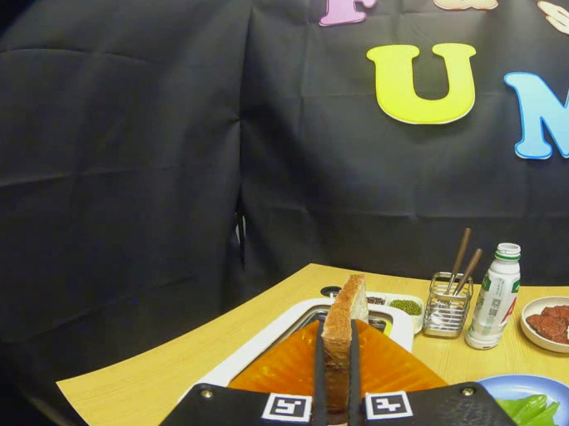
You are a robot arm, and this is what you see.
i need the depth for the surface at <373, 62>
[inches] 24.6
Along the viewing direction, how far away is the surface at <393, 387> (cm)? 7.0
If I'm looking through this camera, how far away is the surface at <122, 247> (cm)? 61.4
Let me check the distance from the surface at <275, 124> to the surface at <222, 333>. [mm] 679
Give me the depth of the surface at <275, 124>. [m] 0.800
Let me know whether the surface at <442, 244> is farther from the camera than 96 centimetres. nope
